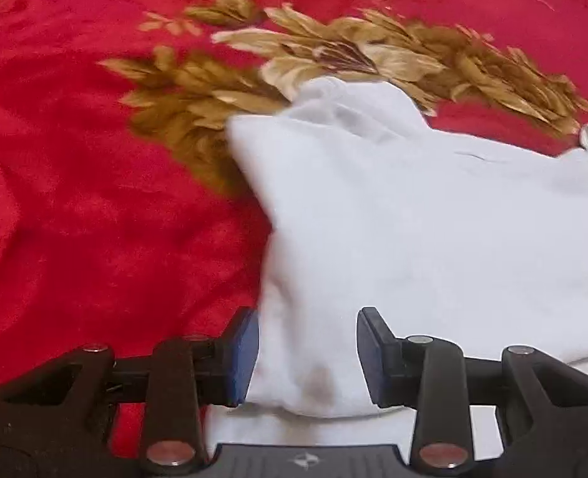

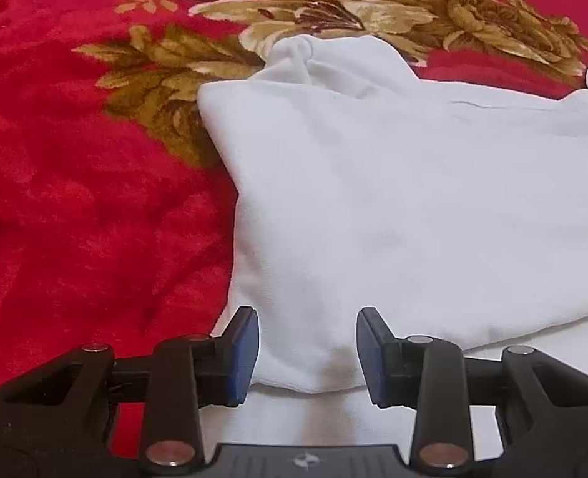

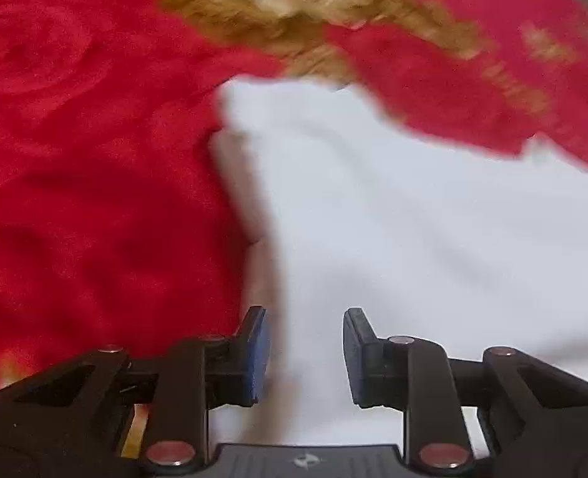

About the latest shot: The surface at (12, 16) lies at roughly 31.4 cm from the camera.
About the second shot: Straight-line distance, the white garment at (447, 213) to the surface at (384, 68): 12.4 cm.
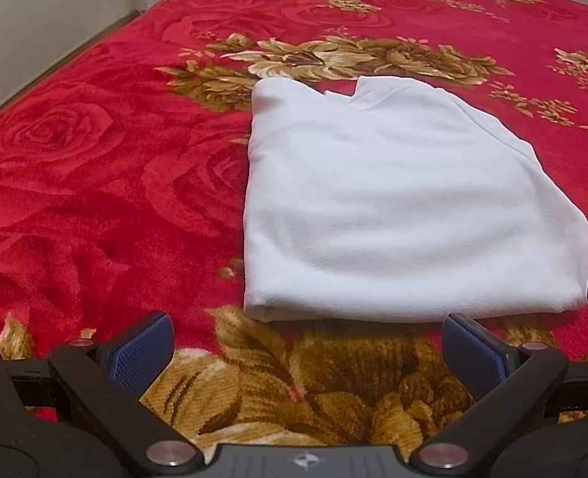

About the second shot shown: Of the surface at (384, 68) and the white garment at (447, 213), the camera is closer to the white garment at (447, 213).
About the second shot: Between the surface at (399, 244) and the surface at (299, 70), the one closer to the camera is the surface at (399, 244).
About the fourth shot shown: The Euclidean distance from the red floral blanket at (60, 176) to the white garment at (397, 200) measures 30.8 cm.
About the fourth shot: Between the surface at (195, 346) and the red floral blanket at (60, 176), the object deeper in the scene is the red floral blanket at (60, 176).
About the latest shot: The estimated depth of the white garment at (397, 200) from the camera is 32.5 cm.
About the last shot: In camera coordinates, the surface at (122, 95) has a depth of 53.4 cm.
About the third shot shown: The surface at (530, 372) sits 8.6 cm from the camera.
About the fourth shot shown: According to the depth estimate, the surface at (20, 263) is 31.8 cm from the camera.
